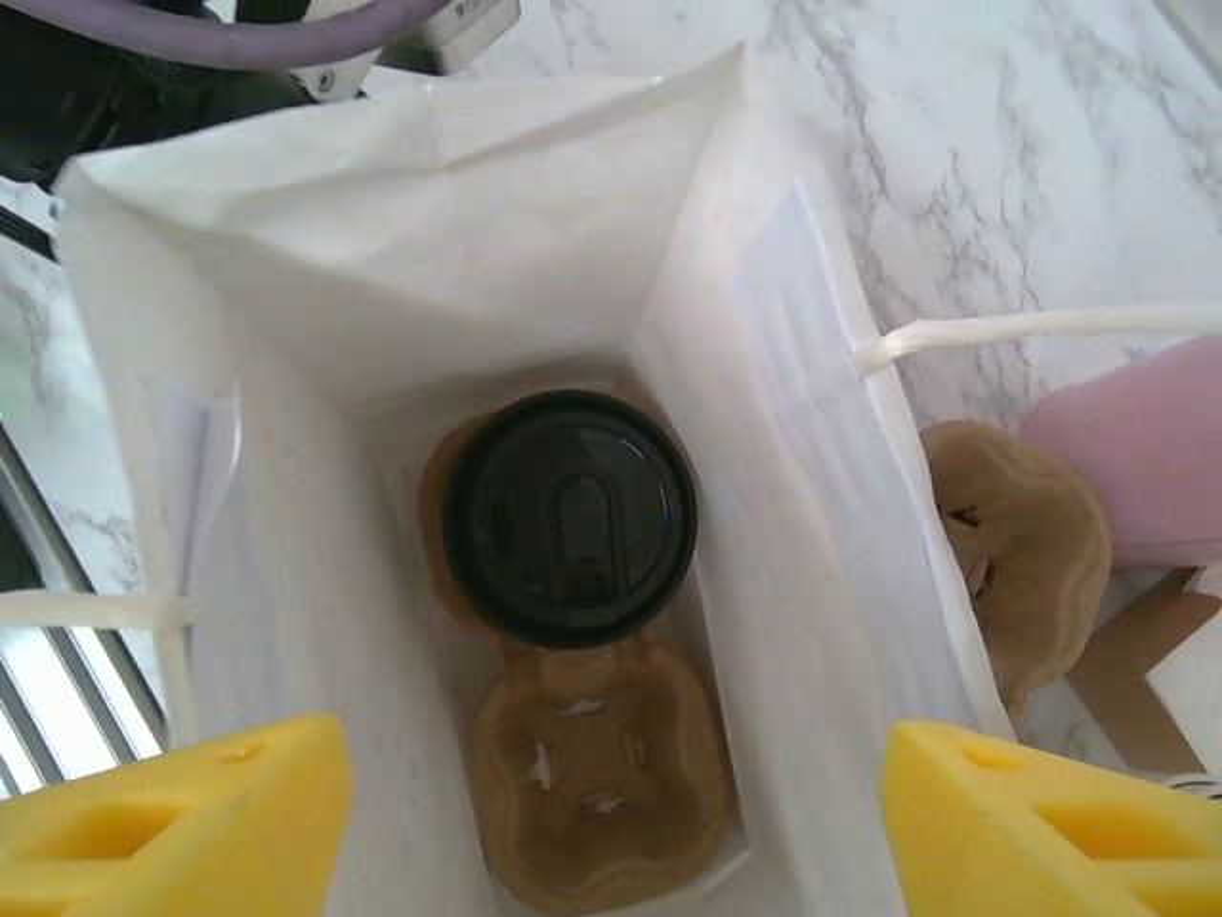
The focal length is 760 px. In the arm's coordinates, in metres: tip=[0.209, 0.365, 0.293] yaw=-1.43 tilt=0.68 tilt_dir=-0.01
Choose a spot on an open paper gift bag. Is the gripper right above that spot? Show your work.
Open paper gift bag: pixel (516, 211)
Going straight down, the gripper lands at: (550, 665)
Error right in the picture ≈ -0.015 m
Error up in the picture ≈ 0.106 m
Picture right, in the arm's axes = (cos(yaw), sin(yaw)) = (cos(-1.43), sin(-1.43)) = (0.140, -0.990)
Picture up, in the arm's axes = (-sin(yaw), cos(yaw)) = (0.990, 0.140)
Move = error right * picture right + error up * picture up = -0.015 * (0.140, -0.990) + 0.106 * (0.990, 0.140) = (0.103, 0.030) m
Target = tip + move = (0.209, 0.365) + (0.103, 0.030) = (0.312, 0.395) m
Length of the move = sqrt(0.103^2 + 0.030^2) = 0.107 m
Lined up (within 0.02 m)? 0.107 >= 0.02, so no
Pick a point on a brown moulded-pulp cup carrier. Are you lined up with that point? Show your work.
Brown moulded-pulp cup carrier: pixel (602, 793)
Going straight down, the gripper lands at: (550, 665)
Error right in the picture ≈ 0.026 m
Error up in the picture ≈ -0.058 m
Picture right, in the arm's axes = (cos(yaw), sin(yaw)) = (cos(-1.43), sin(-1.43)) = (0.140, -0.990)
Picture up, in the arm's axes = (-sin(yaw), cos(yaw)) = (0.990, 0.140)
Move = error right * picture right + error up * picture up = 0.026 * (0.140, -0.990) + (-0.058) * (0.990, 0.140) = (-0.054, -0.034) m
Target = tip + move = (0.209, 0.365) + (-0.054, -0.034) = (0.155, 0.331) m
Length of the move = sqrt((-0.054)^2 + (-0.034)^2) = 0.064 m
Lined up (within 0.02 m)? 0.064 >= 0.02, so no
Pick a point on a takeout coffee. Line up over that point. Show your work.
Takeout coffee: pixel (569, 516)
Going straight down, the gripper lands at: (550, 665)
Error right in the picture ≈ 0.002 m
Error up in the picture ≈ 0.051 m
Picture right, in the arm's axes = (cos(yaw), sin(yaw)) = (cos(-1.43), sin(-1.43)) = (0.140, -0.990)
Picture up, in the arm's axes = (-sin(yaw), cos(yaw)) = (0.990, 0.140)
Move = error right * picture right + error up * picture up = 0.002 * (0.140, -0.990) + 0.051 * (0.990, 0.140) = (0.051, 0.005) m
Target = tip + move = (0.209, 0.365) + (0.051, 0.005) = (0.260, 0.370) m
Length of the move = sqrt(0.051^2 + 0.005^2) = 0.051 m
Lined up before moving (within 0.02 m)? 0.051 >= 0.02, so no
